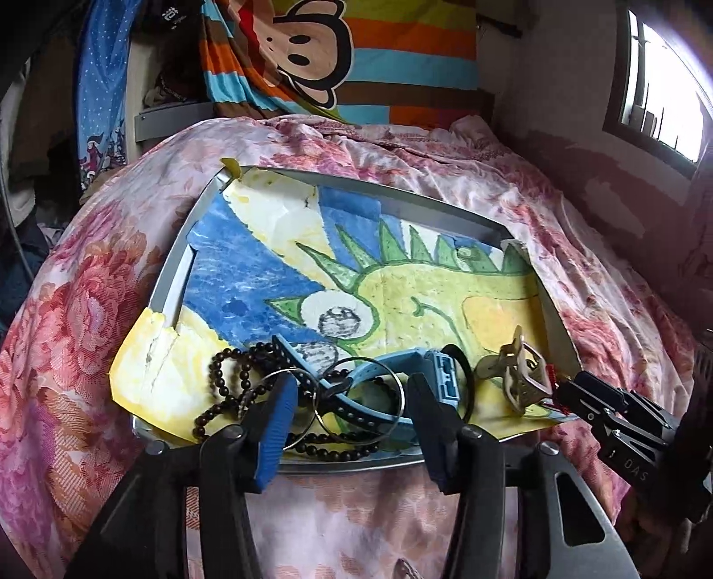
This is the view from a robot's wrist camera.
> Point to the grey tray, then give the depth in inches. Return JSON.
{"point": [178, 263], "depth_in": 6.3}
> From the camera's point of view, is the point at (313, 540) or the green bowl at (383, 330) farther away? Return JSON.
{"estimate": null}
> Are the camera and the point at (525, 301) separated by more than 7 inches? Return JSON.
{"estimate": true}
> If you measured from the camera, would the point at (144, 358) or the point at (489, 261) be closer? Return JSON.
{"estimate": "point at (144, 358)"}
